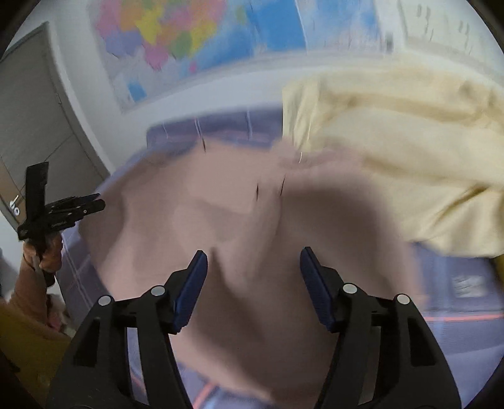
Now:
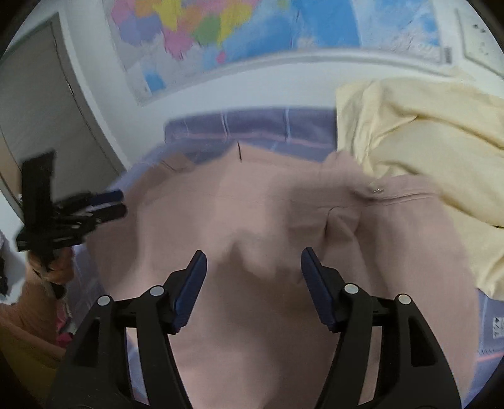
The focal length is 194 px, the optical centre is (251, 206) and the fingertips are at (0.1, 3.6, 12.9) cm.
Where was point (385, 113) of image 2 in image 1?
[323, 102]
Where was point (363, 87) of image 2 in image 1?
[303, 82]
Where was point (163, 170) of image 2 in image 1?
[144, 166]
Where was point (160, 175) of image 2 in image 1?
[141, 171]
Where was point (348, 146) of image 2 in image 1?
[291, 135]
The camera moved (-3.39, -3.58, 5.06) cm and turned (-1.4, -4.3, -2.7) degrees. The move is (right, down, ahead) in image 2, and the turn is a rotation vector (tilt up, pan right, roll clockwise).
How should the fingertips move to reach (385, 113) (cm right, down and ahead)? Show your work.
In image 1: (323, 102)
Lens distortion: too large to triangulate
Estimated depth: about 16.7 cm
Right of the camera: about 15.7 cm
Down from the camera: about -11.0 cm
From the fingertips = (right, down, depth) - fingertips = (15.7, -11.0, 16.7) - (0.1, 3.6, 12.9) = (15.6, -14.6, 3.8) cm
Would the fingertips close on that exact spot? no
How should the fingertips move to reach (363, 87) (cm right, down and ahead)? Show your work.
In image 1: (303, 82)
Lens distortion: too large to triangulate
Estimated depth: about 18.1 cm
Right of the camera: about 14.3 cm
Down from the camera: about -15.2 cm
From the fingertips = (right, down, depth) - fingertips = (14.3, -15.2, 18.1) - (0.1, 3.6, 12.9) = (14.2, -18.8, 5.2) cm
Would the fingertips close on that exact spot? no
